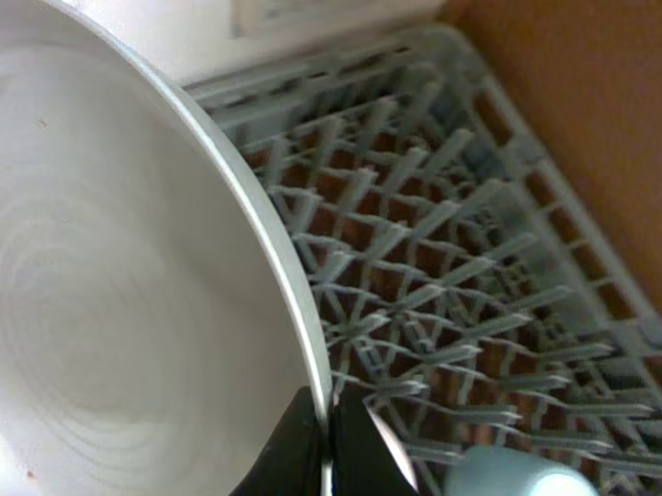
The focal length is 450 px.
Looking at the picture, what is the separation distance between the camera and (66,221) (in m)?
0.121

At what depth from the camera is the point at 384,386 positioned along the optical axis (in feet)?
1.222

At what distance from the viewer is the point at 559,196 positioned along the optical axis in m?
0.417

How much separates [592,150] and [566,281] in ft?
0.412

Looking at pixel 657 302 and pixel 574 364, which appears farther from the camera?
pixel 574 364

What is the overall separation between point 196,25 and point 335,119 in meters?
0.136

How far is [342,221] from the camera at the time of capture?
442mm

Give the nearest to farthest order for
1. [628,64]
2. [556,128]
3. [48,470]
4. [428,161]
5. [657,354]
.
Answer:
[48,470], [628,64], [657,354], [556,128], [428,161]

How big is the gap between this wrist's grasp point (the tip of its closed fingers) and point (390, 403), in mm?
319

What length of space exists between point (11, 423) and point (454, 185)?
1.445 feet

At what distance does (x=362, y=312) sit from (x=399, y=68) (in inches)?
9.63

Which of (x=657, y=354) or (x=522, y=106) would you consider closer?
(x=657, y=354)

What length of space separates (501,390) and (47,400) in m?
0.382

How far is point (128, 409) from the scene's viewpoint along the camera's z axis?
0.133 m

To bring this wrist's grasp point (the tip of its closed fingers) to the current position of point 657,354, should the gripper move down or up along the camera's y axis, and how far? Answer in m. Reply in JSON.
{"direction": "down", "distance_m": 0.059}

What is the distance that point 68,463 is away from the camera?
142 millimetres

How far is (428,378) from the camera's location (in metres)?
0.411

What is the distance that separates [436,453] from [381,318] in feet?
0.383

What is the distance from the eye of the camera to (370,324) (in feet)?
1.322

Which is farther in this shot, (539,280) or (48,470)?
(539,280)

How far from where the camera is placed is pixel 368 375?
0.395m

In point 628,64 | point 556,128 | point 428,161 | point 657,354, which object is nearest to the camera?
point 628,64

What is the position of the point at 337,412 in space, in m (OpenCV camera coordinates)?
(0.001, 0.029, 0.080)

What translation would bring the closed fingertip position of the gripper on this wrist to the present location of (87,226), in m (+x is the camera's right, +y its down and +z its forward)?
(-0.063, -0.040, 0.024)

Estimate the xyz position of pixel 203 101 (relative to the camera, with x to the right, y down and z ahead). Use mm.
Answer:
(-103, -119, 359)

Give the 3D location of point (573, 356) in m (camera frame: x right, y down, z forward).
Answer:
(0.216, 0.097, 0.403)

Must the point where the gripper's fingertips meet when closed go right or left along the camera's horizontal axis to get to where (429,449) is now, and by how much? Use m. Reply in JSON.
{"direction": "right", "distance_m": 0.079}
